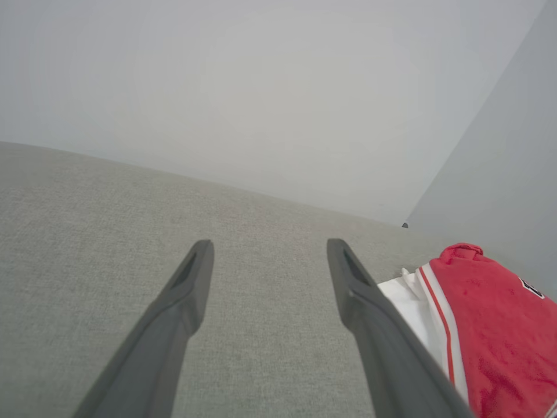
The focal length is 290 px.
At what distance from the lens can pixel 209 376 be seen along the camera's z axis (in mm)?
189

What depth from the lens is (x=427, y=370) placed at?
6.1 centimetres

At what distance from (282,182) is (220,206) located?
34.4 centimetres

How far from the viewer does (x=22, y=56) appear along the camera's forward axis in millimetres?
484

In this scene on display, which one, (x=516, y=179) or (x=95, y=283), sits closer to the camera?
(x=95, y=283)

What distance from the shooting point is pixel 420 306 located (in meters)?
0.305

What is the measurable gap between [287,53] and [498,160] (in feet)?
2.092

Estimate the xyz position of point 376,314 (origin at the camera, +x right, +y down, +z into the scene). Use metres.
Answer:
(0.025, 0.027, 0.075)

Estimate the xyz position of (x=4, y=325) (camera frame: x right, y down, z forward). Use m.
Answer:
(-0.175, 0.075, 0.173)

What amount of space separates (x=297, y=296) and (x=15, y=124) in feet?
2.208

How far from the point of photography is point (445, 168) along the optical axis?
746mm

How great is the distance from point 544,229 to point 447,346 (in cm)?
103.8

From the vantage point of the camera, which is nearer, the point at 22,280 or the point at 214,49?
the point at 22,280

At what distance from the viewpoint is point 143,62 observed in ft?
1.688

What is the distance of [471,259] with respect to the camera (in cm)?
30.4

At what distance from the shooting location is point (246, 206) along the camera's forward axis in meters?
0.388

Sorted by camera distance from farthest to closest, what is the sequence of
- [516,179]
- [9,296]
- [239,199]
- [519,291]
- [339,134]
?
1. [516,179]
2. [339,134]
3. [239,199]
4. [519,291]
5. [9,296]

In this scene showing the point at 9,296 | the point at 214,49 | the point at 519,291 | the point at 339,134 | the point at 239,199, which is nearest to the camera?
the point at 9,296

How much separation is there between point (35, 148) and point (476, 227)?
43.00 inches

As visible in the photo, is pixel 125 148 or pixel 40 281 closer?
pixel 40 281

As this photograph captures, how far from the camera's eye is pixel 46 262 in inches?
8.64

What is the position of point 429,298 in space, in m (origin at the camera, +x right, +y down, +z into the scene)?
(0.154, 0.091, 0.295)

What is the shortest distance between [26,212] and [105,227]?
0.075 m
